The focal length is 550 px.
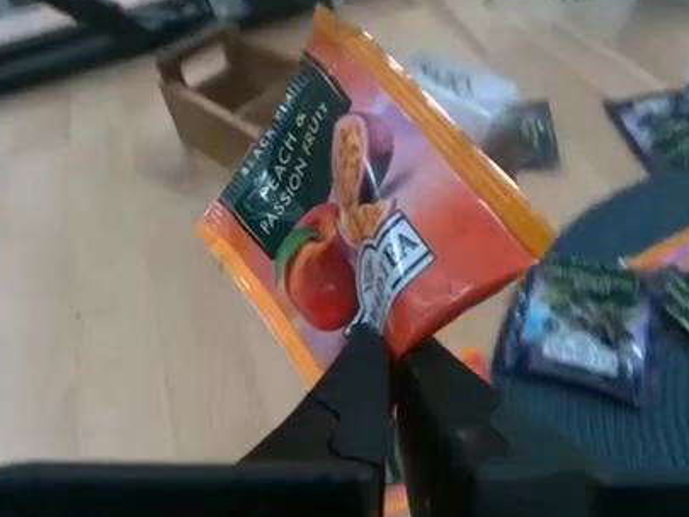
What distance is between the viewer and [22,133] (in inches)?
18.37

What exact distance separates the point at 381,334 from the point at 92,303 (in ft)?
0.914

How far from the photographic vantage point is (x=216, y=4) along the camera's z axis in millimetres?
522

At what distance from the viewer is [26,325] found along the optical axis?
32.6cm

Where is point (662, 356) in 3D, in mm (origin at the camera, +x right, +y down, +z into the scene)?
(149, 46, 259)

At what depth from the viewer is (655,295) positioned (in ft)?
0.905

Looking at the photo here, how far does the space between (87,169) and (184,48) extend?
118mm

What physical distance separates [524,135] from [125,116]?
12.55 inches

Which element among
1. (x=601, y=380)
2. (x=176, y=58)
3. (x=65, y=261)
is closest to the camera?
(x=601, y=380)

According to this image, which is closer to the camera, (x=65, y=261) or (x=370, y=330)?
(x=370, y=330)

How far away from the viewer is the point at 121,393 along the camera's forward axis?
0.938ft

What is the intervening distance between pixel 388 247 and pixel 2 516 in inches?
3.02

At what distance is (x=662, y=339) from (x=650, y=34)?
0.292m

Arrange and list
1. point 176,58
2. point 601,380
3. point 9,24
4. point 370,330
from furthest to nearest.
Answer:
point 9,24
point 176,58
point 601,380
point 370,330

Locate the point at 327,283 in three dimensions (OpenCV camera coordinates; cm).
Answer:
(-0.4, 0.5, 11.7)

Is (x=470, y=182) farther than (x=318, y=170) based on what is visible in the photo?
No

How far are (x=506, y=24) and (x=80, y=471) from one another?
1.690 ft

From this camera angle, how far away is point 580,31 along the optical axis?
456 mm

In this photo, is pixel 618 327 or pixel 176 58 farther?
pixel 176 58

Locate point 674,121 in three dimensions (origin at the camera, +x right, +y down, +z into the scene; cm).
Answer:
(21.5, -8.9, 36.2)

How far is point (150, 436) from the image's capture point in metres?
0.268

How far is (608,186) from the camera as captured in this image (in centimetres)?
33.8

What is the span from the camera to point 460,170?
96 mm
